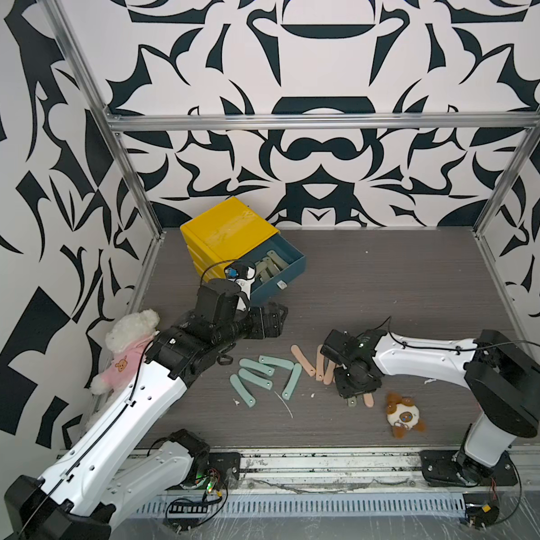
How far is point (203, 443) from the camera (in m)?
0.692
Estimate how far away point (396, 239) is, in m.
1.224
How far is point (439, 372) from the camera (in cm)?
52.8
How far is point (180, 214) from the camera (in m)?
1.210
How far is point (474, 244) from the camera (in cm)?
122.3
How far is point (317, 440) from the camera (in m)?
0.803
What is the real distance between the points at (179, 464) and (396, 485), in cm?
46.0
